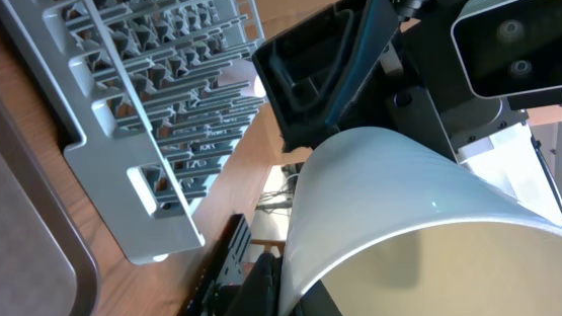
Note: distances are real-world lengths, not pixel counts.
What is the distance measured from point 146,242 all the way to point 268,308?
1.120ft

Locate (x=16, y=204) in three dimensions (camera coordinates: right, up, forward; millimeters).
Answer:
(-220, -38, 270)

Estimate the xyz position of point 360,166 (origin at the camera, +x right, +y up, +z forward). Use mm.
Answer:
(22, -2, 92)

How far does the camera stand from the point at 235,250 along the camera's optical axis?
0.603 metres

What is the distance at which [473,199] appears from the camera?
0.216 feet

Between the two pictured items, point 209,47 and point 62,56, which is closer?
point 62,56

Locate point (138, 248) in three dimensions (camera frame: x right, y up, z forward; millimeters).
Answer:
(-161, -102, 370)

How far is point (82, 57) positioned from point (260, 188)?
61.5 centimetres

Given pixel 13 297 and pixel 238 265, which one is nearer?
pixel 13 297

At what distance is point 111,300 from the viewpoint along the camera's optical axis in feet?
1.160

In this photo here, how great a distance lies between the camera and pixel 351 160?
101mm

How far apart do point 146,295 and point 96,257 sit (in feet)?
0.304

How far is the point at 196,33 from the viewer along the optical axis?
579 mm

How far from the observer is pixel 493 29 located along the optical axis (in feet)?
0.462

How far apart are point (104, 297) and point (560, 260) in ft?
1.265

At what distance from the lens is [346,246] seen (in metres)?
0.062

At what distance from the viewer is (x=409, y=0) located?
0.567 ft

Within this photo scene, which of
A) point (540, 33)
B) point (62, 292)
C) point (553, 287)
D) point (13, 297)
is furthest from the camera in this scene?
point (62, 292)

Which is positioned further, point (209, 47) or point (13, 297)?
point (209, 47)

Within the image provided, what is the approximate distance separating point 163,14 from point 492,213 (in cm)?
53.5

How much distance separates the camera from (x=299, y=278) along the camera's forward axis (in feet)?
0.242

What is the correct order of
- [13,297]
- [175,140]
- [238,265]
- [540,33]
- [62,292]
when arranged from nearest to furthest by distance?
[540,33] < [13,297] < [62,292] < [175,140] < [238,265]
